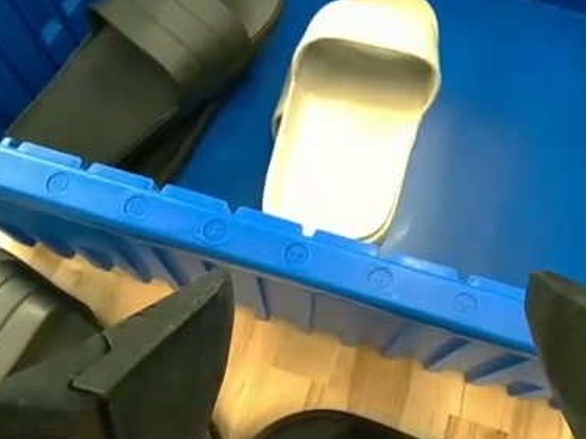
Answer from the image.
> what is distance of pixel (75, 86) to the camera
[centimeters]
around 34.6 centimeters
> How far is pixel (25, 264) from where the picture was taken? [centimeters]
around 35.2 centimeters
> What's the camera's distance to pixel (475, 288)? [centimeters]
around 15.6 centimeters
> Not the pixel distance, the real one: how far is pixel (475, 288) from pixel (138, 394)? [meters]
around 0.118 meters
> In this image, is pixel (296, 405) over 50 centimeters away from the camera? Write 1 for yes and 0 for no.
0
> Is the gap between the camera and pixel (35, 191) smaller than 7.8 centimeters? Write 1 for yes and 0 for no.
0
